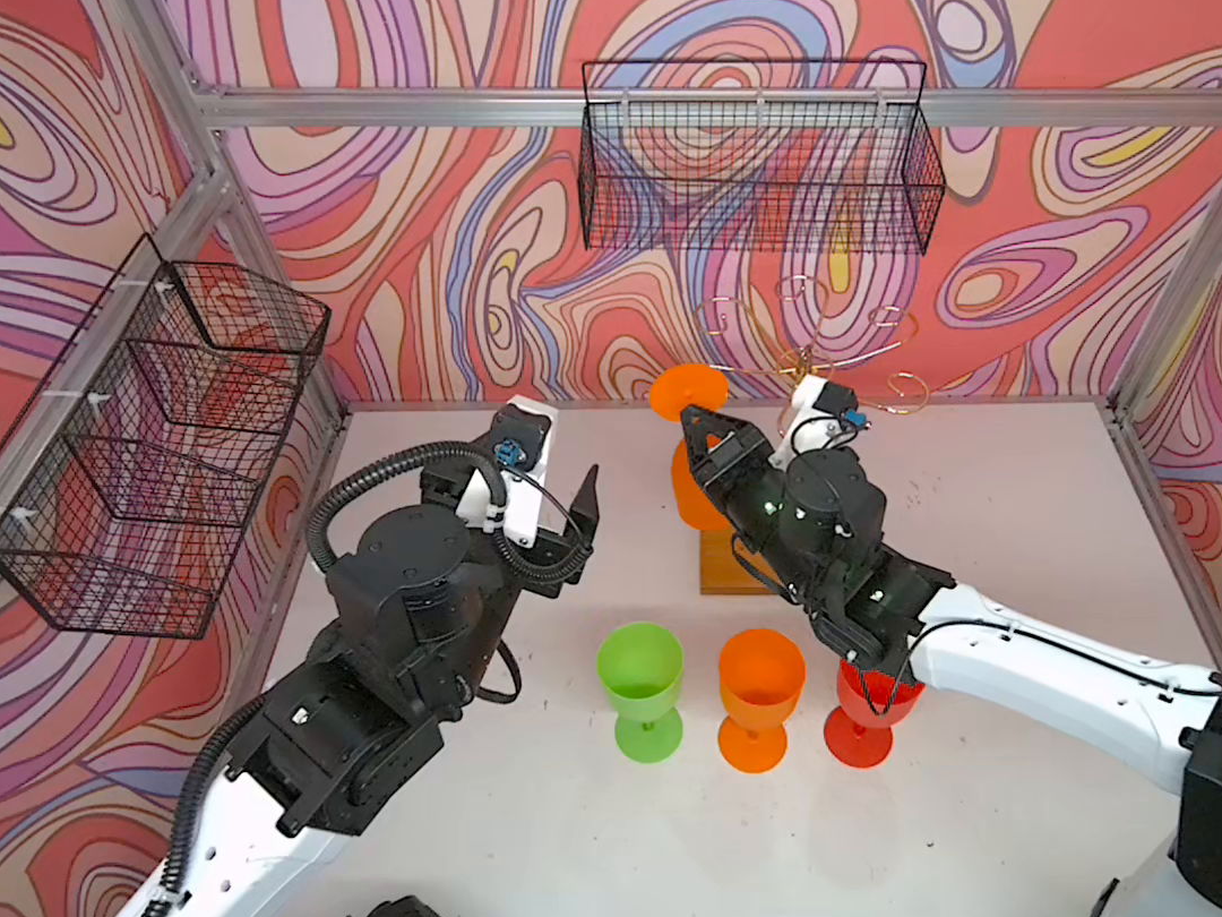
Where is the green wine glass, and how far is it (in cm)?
(644, 666), 83.8 cm
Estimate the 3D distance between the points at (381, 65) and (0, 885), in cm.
84.3
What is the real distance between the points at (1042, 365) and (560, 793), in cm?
91.8
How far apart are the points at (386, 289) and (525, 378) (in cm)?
22.8
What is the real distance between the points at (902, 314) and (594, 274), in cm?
44.0
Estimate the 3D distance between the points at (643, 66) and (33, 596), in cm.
77.0
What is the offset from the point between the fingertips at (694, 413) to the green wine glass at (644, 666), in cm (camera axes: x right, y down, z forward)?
-5.0, 24.7, 9.0
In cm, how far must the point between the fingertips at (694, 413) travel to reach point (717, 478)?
11.0
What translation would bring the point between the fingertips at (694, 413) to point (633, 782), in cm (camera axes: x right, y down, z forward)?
-6.5, 38.1, 13.5
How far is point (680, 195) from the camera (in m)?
1.05
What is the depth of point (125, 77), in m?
0.83
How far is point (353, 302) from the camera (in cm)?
113.7
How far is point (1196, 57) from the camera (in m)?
0.92
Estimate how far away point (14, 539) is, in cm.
63.6
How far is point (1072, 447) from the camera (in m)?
1.23
